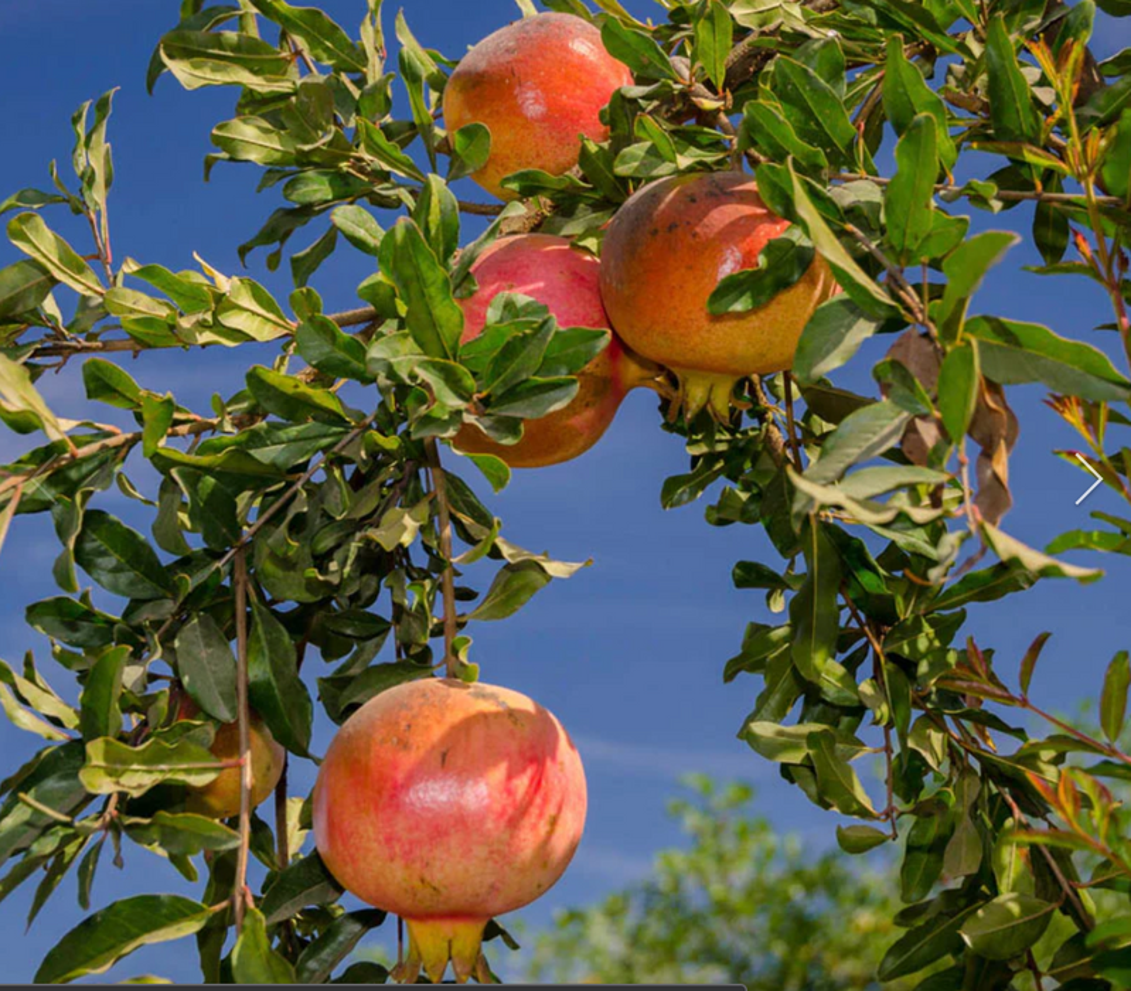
Determine the physical width of the ripe pomegranate at (x=448, y=811). Measure in inches. Round it. Digits only.
=> 3
The length of the thin twig at (x=244, y=735) is what in inches? Round it. Digits only.
=> 5
Estimate how far from the lens the ripe pomegranate at (x=448, y=811) is. Measure in inches. Round it. Digits only.
=> 27
